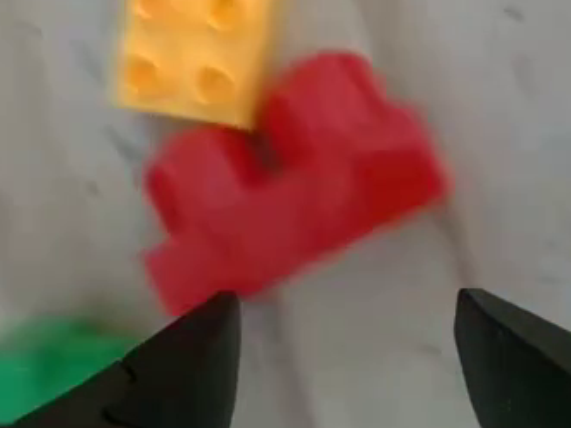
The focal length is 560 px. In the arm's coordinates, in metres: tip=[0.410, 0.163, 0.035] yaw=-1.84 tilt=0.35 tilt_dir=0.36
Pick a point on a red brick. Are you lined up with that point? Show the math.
Red brick: pixel (290, 178)
Where the gripper would land: (360, 283)
Error right in the image ≈ -0.012 m
Error up in the image ≈ 0.026 m
Image right, in the arm's axes = (cos(yaw), sin(yaw)) = (cos(-1.84), sin(-1.84)) = (-0.266, -0.964)
Image up, in the arm's axes = (-sin(yaw), cos(yaw)) = (0.964, -0.266)
Move = error right * image right + error up * image up = -0.012 * (-0.266, -0.964) + 0.026 * (0.964, -0.266) = (0.028, 0.005) m
Target = tip + move = (0.410, 0.163) + (0.028, 0.005) = (0.438, 0.168) m
Length of the move = sqrt(0.028^2 + 0.005^2) = 0.028 m
Lined up (within 0.02 m)? 0.028 >= 0.02, so no
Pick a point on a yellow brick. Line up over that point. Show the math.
Yellow brick: pixel (200, 7)
Where the gripper would land: (360, 283)
Error right in the image ≈ -0.032 m
Error up in the image ≈ 0.062 m
Image right, in the arm's axes = (cos(yaw), sin(yaw)) = (cos(-1.84), sin(-1.84)) = (-0.266, -0.964)
Image up, in the arm's axes = (-sin(yaw), cos(yaw)) = (0.964, -0.266)
Move = error right * image right + error up * image up = -0.032 * (-0.266, -0.964) + 0.062 * (0.964, -0.266) = (0.068, 0.014) m
Target = tip + move = (0.410, 0.163) + (0.068, 0.014) = (0.478, 0.177) m
Length of the move = sqrt(0.068^2 + 0.014^2) = 0.069 m
Already lined up (within 0.02 m)? 0.069 >= 0.02, so no
